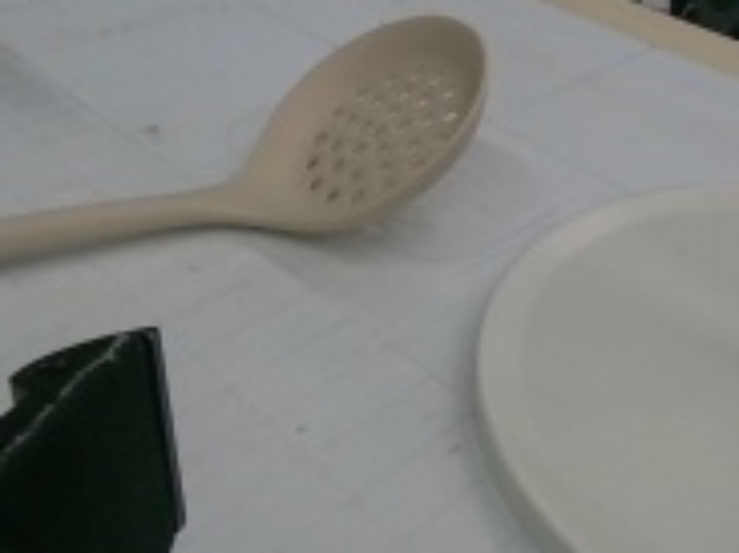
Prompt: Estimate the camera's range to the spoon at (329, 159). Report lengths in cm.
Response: 35.2

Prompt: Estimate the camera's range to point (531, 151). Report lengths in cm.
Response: 37.8

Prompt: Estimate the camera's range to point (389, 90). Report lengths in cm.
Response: 35.6

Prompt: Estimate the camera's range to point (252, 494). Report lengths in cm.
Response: 23.9

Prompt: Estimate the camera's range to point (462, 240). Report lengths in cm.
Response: 32.8

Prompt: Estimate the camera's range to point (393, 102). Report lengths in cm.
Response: 35.1

